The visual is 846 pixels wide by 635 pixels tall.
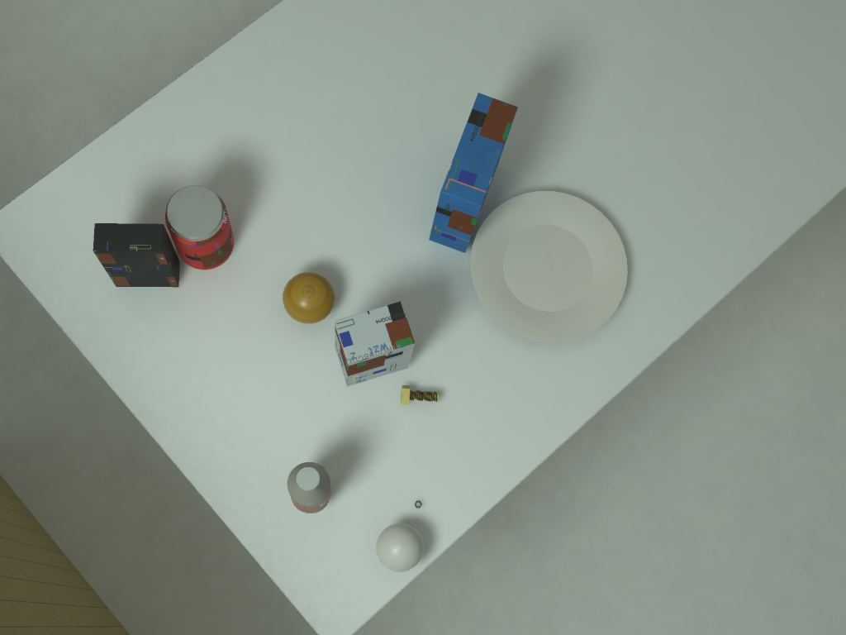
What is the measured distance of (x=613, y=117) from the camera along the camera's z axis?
187.9cm

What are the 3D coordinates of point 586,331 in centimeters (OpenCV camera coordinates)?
(24.4, 2.2, 177.1)

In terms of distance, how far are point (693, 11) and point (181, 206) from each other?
900 millimetres

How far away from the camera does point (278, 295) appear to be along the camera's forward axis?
176.8 cm

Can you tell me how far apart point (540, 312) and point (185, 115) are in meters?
0.62

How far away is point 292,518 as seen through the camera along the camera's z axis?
1.69 metres

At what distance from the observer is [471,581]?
2.57 m

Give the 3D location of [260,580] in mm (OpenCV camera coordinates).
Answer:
(-348, 562, 2540)

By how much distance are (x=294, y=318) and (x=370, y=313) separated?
16.6 centimetres

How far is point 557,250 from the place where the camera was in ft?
5.95

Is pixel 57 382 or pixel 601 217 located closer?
pixel 601 217

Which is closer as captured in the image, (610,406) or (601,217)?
(601,217)

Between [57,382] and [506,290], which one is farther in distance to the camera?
[57,382]

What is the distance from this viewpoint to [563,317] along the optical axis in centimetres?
178.2

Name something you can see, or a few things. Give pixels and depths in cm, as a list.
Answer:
- jar [199,226]: 163.6 cm
- bottle [309,487]: 152.5 cm

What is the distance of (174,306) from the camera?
5.749 feet

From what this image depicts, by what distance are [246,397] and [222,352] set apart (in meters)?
0.08

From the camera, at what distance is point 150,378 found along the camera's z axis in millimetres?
1723
